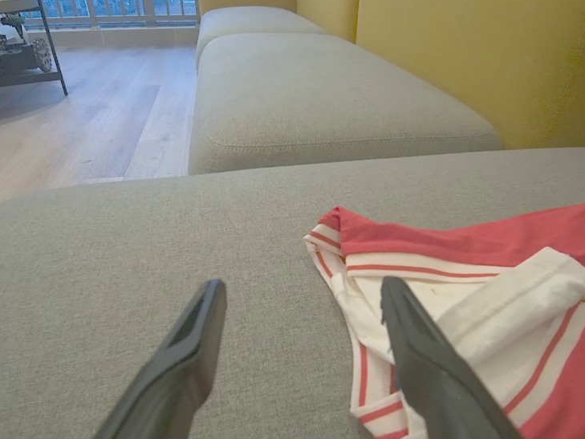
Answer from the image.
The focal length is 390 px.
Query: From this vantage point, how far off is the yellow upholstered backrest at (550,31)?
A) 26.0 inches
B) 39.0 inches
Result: A
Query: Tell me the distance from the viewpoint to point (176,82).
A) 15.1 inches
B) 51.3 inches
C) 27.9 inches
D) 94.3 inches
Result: D
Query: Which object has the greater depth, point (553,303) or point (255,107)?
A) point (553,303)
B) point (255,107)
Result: B
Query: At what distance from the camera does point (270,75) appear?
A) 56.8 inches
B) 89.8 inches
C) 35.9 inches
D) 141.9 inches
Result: C
